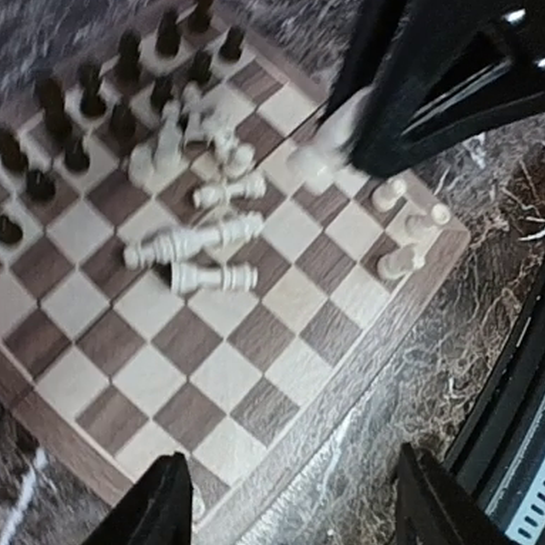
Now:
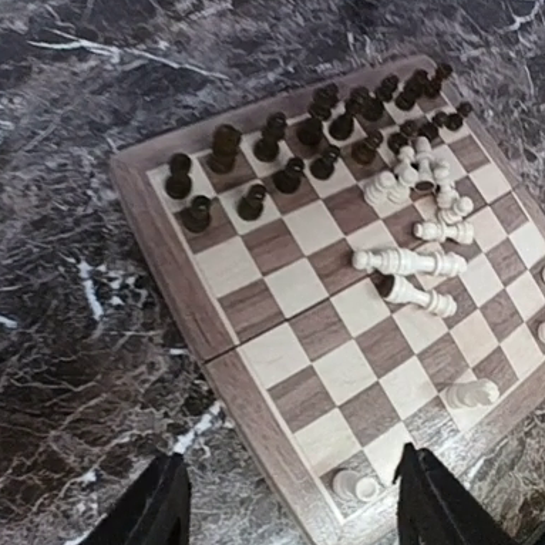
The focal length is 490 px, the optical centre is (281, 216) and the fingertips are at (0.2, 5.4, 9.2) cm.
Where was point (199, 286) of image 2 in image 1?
out of view
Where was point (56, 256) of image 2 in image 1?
out of view
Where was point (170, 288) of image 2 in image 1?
out of view
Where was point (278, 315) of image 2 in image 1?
[62, 340]
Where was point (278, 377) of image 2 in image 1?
[81, 406]
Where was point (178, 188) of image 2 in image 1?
out of view
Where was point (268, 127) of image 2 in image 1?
out of view
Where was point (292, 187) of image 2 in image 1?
[49, 193]
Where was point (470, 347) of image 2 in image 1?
[291, 312]
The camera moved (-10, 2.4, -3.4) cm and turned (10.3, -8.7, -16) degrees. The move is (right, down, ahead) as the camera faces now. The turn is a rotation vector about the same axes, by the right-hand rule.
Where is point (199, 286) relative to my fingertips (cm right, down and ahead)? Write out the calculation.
Match in image 1: out of view, so can't triangulate
Depth ≈ 27.8 cm
Right of the camera = (x − centre x) × depth ÷ focal length = (199 − 281) × 27.8 ÷ 490 = -4.7 cm
Down from the camera = (y − centre y) × depth ÷ focal length = (286 − 216) × 27.8 ÷ 490 = 4.0 cm
From the fingertips = (right, down, depth) − fingertips = (-4.7, 4.0, 27.8) − (0.2, 5.4, 9.2) = (-4.9, -1.4, 18.6) cm
Would the fingertips close on that exact spot? no
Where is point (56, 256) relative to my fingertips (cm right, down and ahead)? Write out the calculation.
Match in image 1: out of view, so can't triangulate
Depth ≈ 28.8 cm
Right of the camera ≈ -14.3 cm
Down from the camera ≈ 2.5 cm
From the fingertips = (right, down, depth) − fingertips = (-14.3, 2.5, 28.8) − (0.2, 5.4, 9.2) = (-14.5, -2.9, 19.6) cm
Would the fingertips close on that exact spot? no
